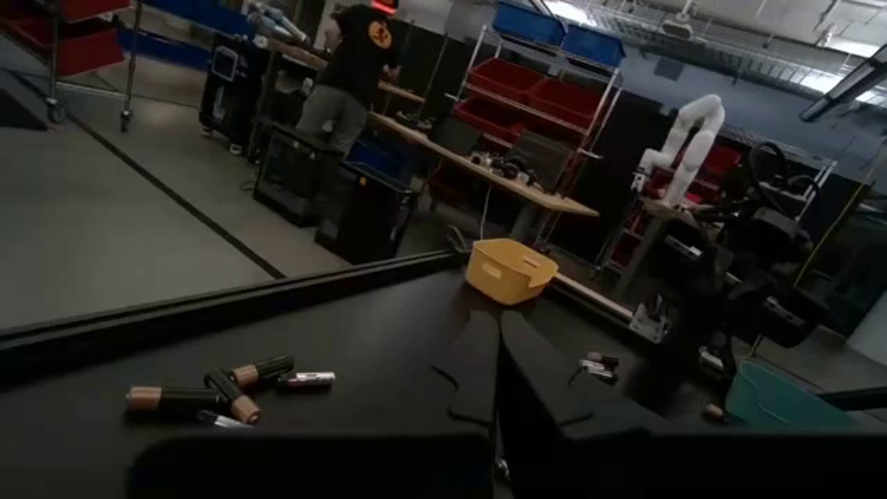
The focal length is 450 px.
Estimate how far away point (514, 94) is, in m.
3.745
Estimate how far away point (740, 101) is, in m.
4.056
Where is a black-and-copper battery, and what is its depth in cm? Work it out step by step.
Pixel: (264, 372)
Opposite edges: (232, 379), (292, 363)
Size in the image = sqrt((292 - 232)^2 + (379 - 363)^2) = 62 px
Actual size ≈ 4.6 cm
Depth = focal length * actual size / size in the image = 450 * 4.6 / 62 = 33.4 cm
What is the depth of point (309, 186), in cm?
287.7
